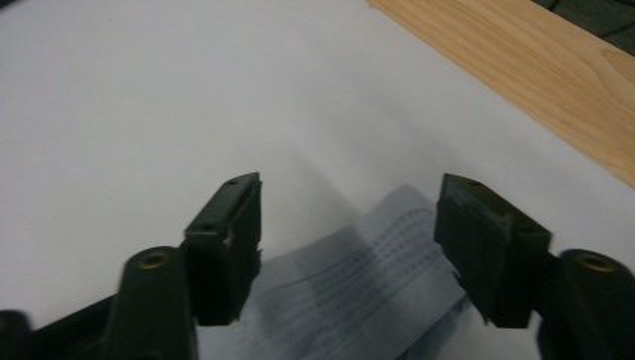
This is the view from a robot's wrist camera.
Ranking the spot at (268, 59) and the spot at (530, 257) by depth, the farther comes out as the spot at (268, 59).
Looking at the spot at (514, 197) and the spot at (286, 57), what sits nearer the lens is the spot at (514, 197).
The distance of the spot at (208, 125) from the spot at (527, 161) is about 17.1 cm.
A string stretched from the spot at (456, 171) to the spot at (514, 197) would measure 2.9 cm.
The 3D distance between the spot at (268, 59) and the spot at (286, 57) comes to 1.1 cm.
